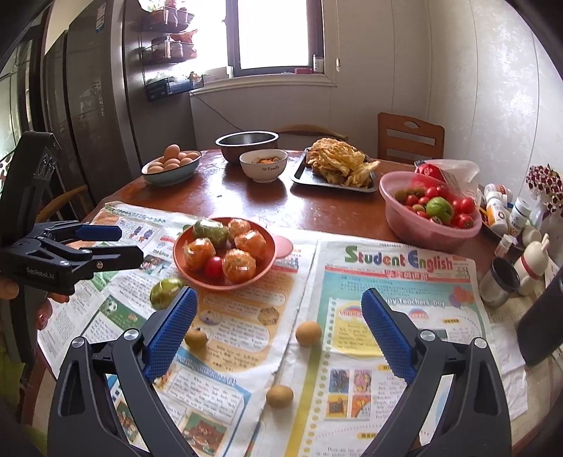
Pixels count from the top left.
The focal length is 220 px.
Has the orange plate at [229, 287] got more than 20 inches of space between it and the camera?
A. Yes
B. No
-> B. No
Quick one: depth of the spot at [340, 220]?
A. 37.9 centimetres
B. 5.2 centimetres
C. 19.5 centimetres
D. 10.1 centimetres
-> A. 37.9 centimetres
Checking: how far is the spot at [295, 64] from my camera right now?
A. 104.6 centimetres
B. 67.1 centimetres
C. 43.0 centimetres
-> A. 104.6 centimetres
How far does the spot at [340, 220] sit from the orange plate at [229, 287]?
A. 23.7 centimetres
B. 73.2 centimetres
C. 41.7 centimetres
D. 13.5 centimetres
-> A. 23.7 centimetres
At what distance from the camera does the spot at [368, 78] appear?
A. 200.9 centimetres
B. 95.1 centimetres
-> B. 95.1 centimetres
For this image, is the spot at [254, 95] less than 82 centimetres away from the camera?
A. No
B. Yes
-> A. No
